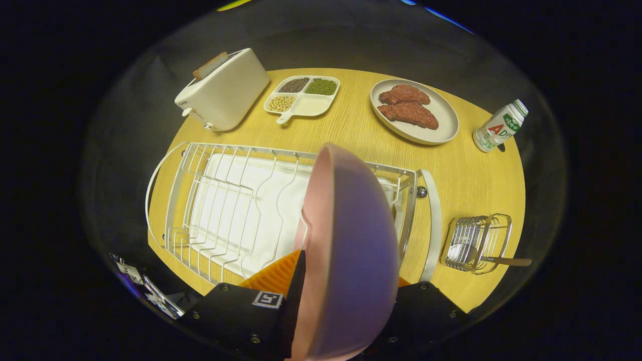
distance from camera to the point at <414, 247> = 22.4 cm
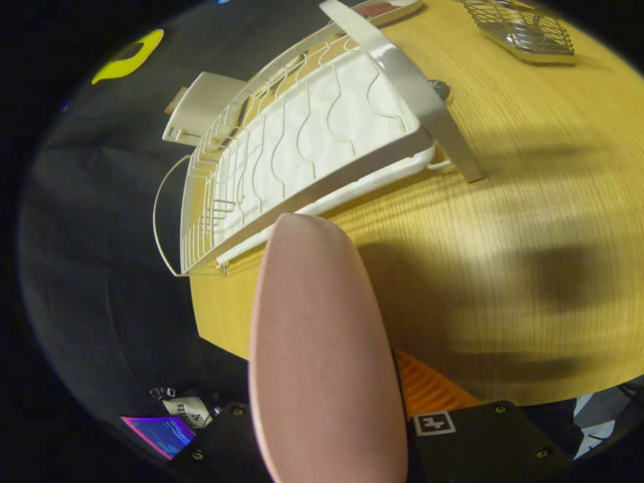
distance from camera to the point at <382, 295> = 18.3 cm
